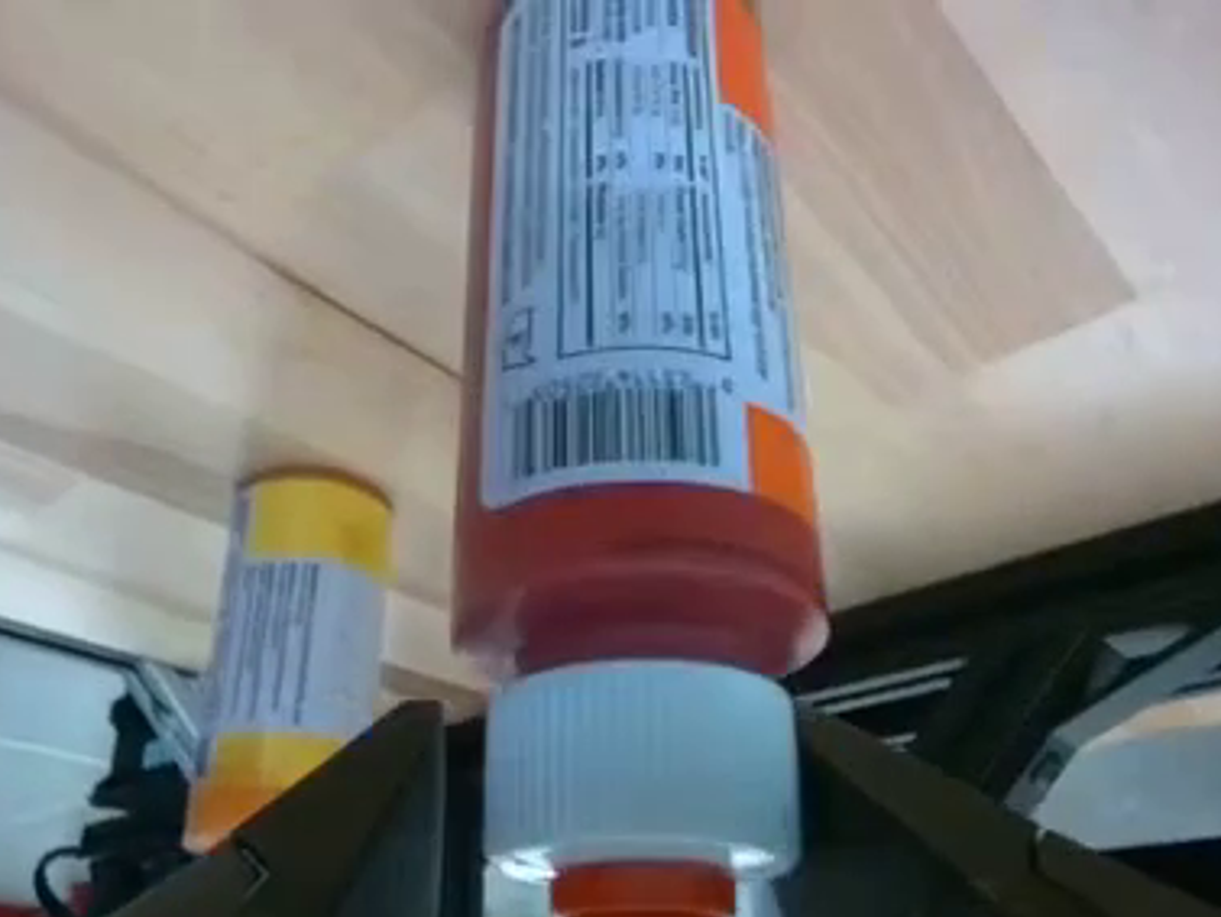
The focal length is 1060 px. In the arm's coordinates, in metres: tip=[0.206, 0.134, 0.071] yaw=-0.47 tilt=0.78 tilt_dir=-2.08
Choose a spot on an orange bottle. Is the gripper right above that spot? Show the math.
Orange bottle: at (626, 325)
Going straight down, the gripper lands at: (622, 168)
Offset right in the picture ~ -0.002 m
Offset up in the picture ~ 0.029 m (as if seen from straight overhead; perspective puts the point's pixel below the landing spot)
Picture right, in the arm's axes = (cos(yaw), sin(yaw)) = (cos(-0.47), sin(-0.47)) = (0.892, -0.453)
Picture up, in the arm's axes = (-sin(yaw), cos(yaw)) = (0.453, 0.892)
Move = offset right * picture right + offset up * picture up = -0.002 * (0.892, -0.453) + 0.029 * (0.453, 0.892) = (0.011, 0.027) m
Target = tip + move = (0.206, 0.134) + (0.011, 0.027) = (0.217, 0.161) m
Length of the move = sqrt(0.011**2 + 0.027**2) = 0.029 m
Lined up (within 0.02 m)? 0.029 >= 0.02, so no
